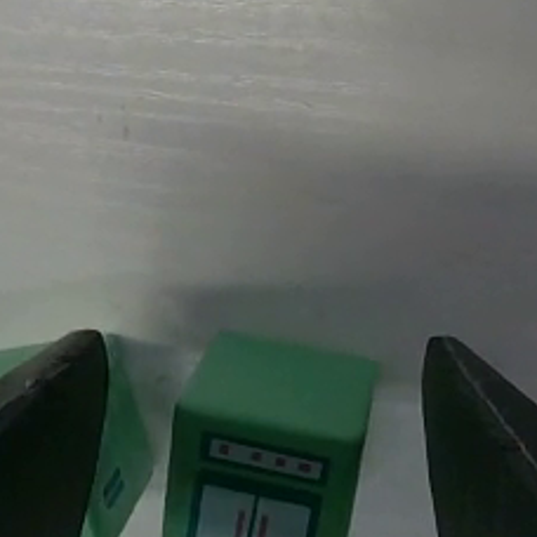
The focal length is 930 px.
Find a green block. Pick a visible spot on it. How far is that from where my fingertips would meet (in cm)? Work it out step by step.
Where the fingertips would meet: pixel (260, 359), depth ≈ 14.9 cm
Green block: pixel (272, 413), depth ≈ 14.2 cm
Forward = object depth - fingertip depth = 14.2 - 14.9 = -0.7 cm
Right of the fingertips ≈ 0.2 cm
Down from the fingertips ≈ 0.7 cm
Total distance = √(forward² + right² + down²) = √((-0.7)² + 0.2² + 0.7²) = 1.0 cm
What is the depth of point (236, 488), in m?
0.143
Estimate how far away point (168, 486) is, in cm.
14.6
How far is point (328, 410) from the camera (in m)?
0.146
